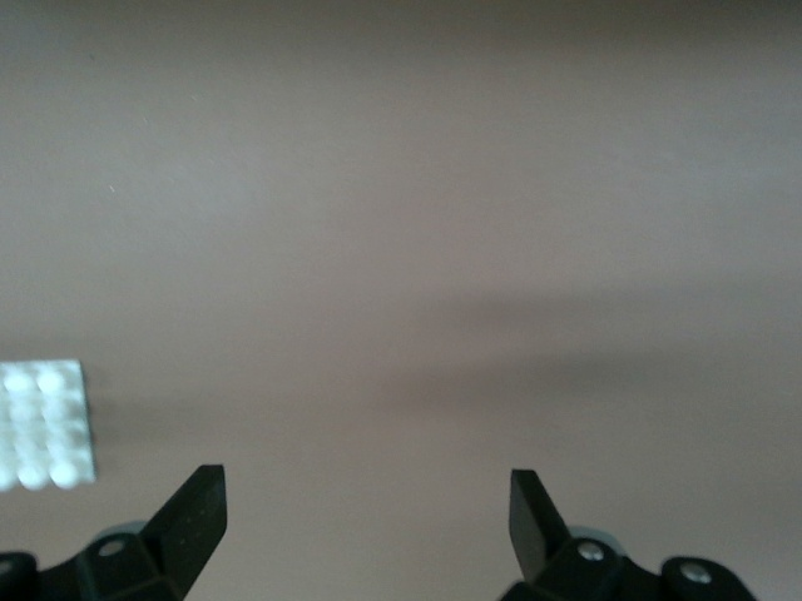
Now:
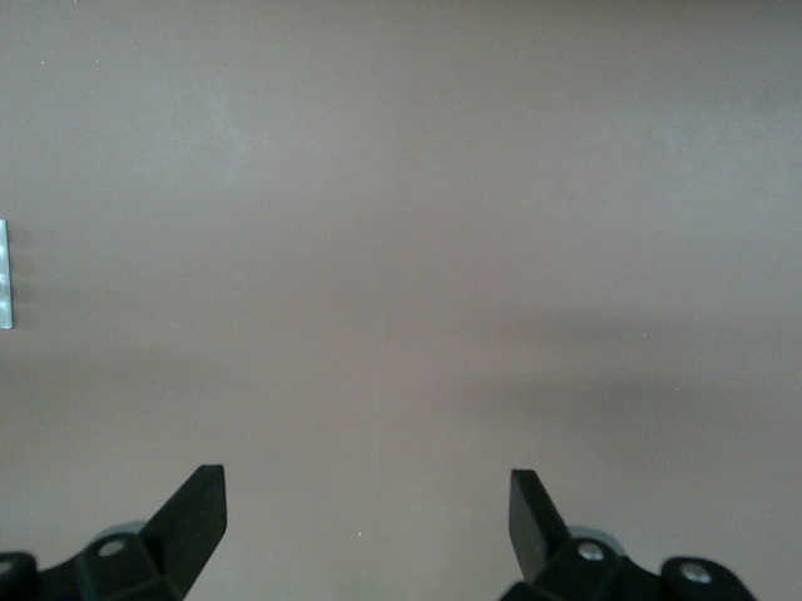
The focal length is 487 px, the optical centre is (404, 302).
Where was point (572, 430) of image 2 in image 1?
[719, 502]
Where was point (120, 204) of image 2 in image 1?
[207, 326]
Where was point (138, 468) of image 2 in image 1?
out of view
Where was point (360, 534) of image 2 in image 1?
out of view
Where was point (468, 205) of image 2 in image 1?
[586, 281]
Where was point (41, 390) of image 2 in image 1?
hidden
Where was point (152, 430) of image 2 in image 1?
[260, 566]
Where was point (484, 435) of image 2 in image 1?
[626, 520]
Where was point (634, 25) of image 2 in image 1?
[741, 74]
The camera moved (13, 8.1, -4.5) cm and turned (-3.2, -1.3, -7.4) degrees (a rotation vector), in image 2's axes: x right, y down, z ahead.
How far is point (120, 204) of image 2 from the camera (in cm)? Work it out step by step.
Match in image 1: (207, 326)
Lens distortion: small
Without the rotation = (207, 326) rotated by (3.2, 1.3, 7.4) degrees = (220, 274)
Parallax in x = 220 − 120 = 100 px
Pixels from centre = 220 − 404 = -184 px
Depth = (focal length × move right − pixels from centre × move ahead) ÷ parallax = (487 × 13 − (-184) × (-4.5)) ÷ 100 = (6331 − 828) ÷ 100 = 5503 ÷ 100 = 55.0 cm
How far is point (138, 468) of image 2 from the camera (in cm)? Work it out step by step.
Match in image 1: out of view, so can't triangulate
Depth ≈ 60.5 cm
